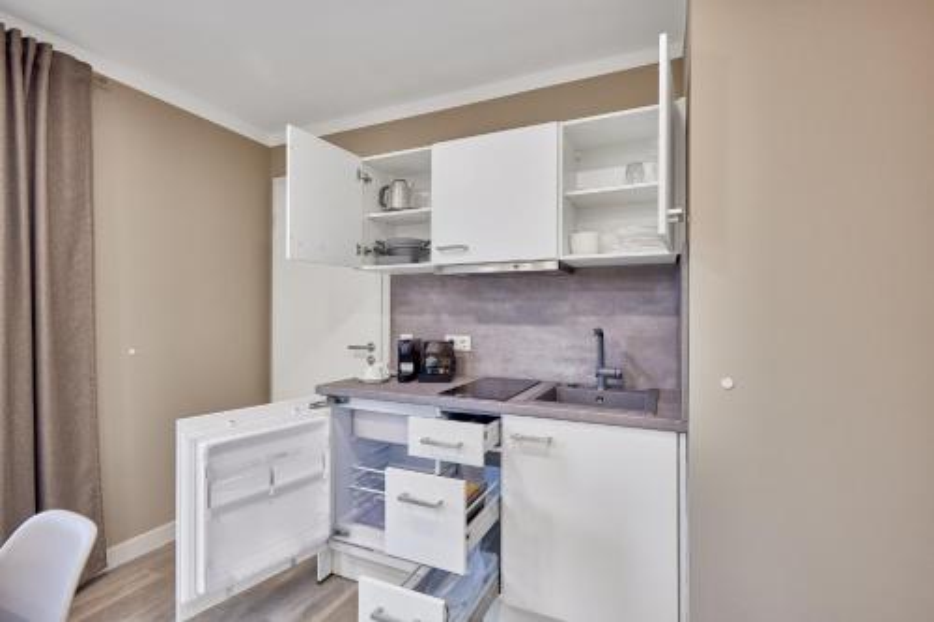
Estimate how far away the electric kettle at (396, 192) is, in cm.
228.5
